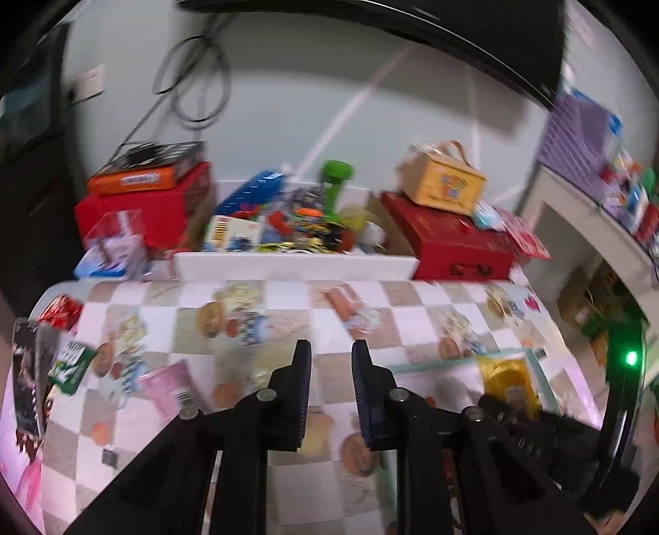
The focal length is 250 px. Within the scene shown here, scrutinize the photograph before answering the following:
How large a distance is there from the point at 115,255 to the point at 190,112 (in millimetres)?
366

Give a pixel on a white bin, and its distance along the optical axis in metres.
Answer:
(293,266), 0.386 metres

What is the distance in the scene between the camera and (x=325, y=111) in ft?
1.619

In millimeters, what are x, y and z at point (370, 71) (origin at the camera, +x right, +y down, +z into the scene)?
(97, -491, 428)

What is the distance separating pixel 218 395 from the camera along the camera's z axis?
9.51 inches

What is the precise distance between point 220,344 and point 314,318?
0.128 metres

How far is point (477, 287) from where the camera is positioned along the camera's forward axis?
44.9 centimetres

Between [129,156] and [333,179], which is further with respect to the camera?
[333,179]

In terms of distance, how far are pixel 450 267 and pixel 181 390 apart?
53.6cm

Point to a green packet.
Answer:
(72, 366)

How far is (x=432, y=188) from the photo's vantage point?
0.560 metres

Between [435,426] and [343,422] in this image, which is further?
[343,422]

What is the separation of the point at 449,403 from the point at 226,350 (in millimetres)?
286

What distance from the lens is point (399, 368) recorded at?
30.0cm

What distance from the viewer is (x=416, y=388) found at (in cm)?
28.3

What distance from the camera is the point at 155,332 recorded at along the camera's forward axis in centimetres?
27.0

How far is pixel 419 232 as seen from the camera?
499 mm

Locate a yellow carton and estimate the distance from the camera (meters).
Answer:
[443, 179], 0.544 meters

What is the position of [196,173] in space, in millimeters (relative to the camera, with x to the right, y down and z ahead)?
(-288, -241, 462)

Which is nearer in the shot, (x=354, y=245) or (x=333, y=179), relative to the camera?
(x=354, y=245)

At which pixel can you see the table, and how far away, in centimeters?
[288, 296], 35.2 centimeters

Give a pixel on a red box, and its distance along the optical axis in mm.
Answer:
[457, 247], 498 mm

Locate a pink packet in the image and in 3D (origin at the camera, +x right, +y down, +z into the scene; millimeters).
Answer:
[169, 385], at (-160, 103, 203)
